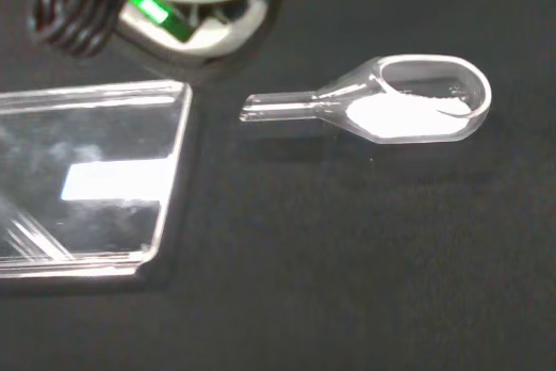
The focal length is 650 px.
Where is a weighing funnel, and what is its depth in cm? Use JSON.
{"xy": [408, 100], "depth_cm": 27.0}
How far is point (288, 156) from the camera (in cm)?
28.4
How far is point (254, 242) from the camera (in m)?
0.26
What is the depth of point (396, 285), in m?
0.24
